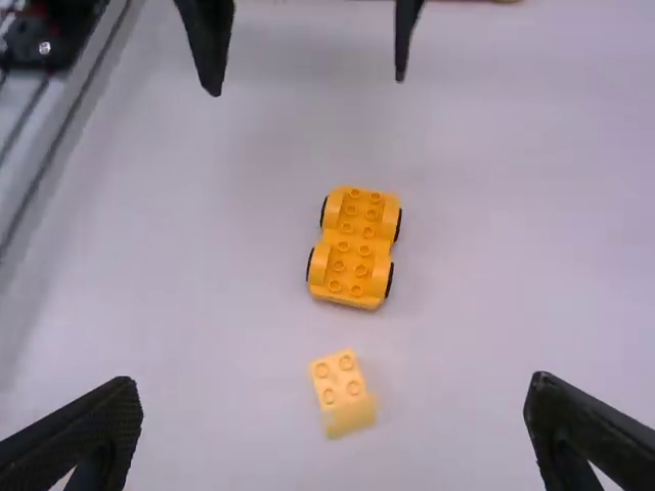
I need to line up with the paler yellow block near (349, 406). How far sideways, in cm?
Right: 1.2cm.
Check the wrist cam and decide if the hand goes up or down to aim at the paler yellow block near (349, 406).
Down.
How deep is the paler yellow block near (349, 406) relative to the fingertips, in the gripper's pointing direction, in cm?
11.2cm.
